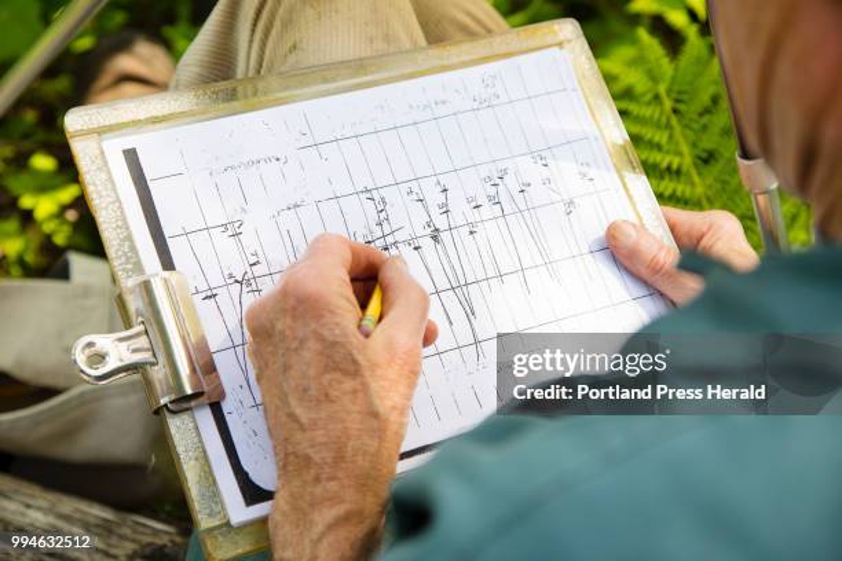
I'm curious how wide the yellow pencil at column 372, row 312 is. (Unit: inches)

around 0.3 inches

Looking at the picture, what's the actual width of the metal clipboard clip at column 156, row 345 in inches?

around 2.4 inches

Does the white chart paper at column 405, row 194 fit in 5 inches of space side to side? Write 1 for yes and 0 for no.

0

